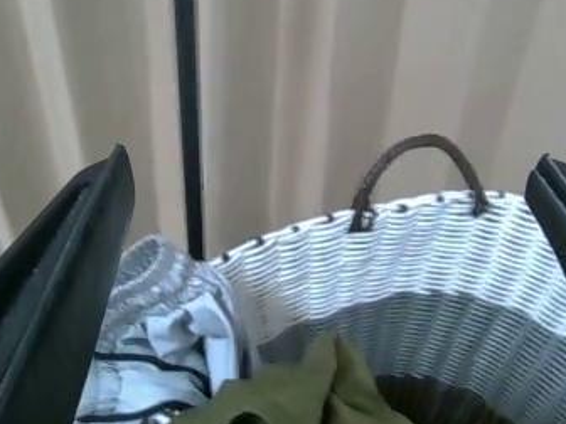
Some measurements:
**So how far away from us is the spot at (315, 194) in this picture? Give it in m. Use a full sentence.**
The distance from the camera to the spot at (315, 194) is 1.003 meters.

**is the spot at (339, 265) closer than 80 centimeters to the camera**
yes

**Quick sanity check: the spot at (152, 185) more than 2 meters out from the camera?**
no

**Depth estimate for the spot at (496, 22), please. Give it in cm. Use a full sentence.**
The depth of the spot at (496, 22) is 76.7 centimeters.

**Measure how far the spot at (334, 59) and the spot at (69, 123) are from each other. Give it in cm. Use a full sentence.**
In the real scene, the spot at (334, 59) and the spot at (69, 123) are separated by 42.5 centimeters, point to point.

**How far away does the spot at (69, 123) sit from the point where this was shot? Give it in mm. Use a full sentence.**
Along the camera's viewing axis, the spot at (69, 123) is 870 millimeters out.

